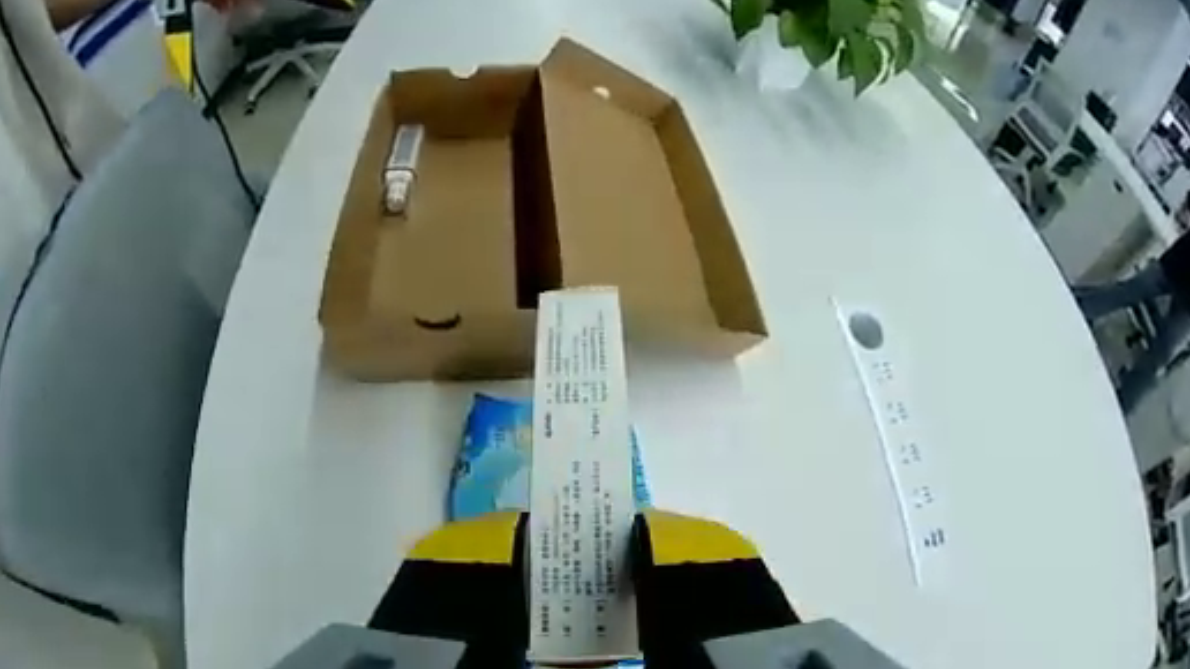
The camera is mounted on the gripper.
Which image direction, left or right, takes a centred tool toward the small tube at pixel (400, 171)? left
To swap the places of the white printed strip at pixel (893, 437) and the blue soft wipes pack at pixel (496, 455), which way in the image must the white printed strip at pixel (893, 437) move, right or left? left
Turning the camera which way, right or left, would succeed in moving the small tube at pixel (400, 171) toward the centre of the frame? left
Should a gripper that must stay clear of the blue soft wipes pack at pixel (496, 455) avoid moving right from the white printed strip at pixel (893, 437), as seen by the camera? no
If you ran a tape measure from the lens to each object, which of the blue soft wipes pack at pixel (496, 455) or the small tube at pixel (400, 171) would give the larger reading? the small tube
